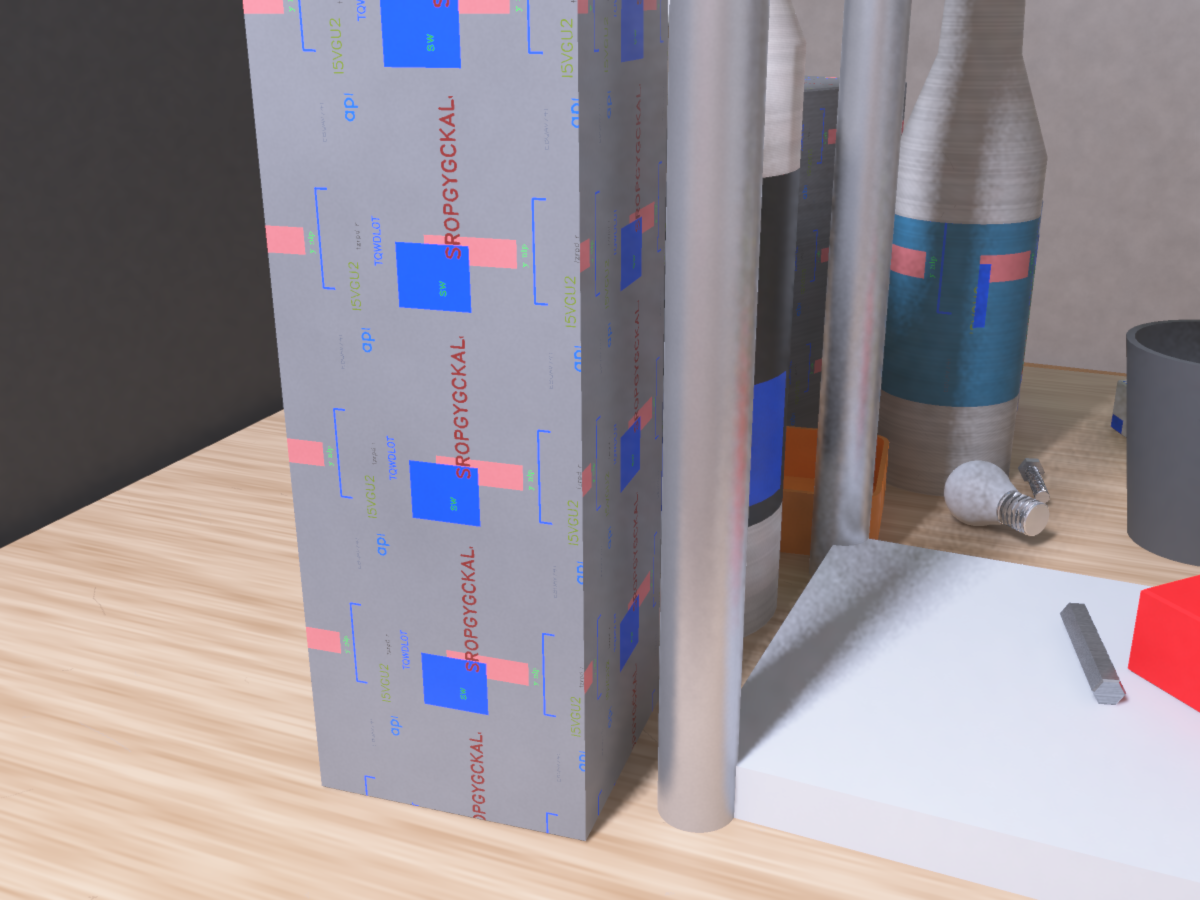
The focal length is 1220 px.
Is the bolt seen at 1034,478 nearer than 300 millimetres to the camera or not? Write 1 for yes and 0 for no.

0

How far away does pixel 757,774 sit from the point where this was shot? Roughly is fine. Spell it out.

Three hundred eight millimetres

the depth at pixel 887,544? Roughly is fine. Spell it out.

Four hundred thirty-four millimetres

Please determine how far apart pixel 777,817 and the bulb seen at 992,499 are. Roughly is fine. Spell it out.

Two hundred five millimetres

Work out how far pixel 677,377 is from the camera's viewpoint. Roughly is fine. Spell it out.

Two hundred seventy-one millimetres

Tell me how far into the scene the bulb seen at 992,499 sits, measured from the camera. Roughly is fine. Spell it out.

Four hundred sixty-nine millimetres

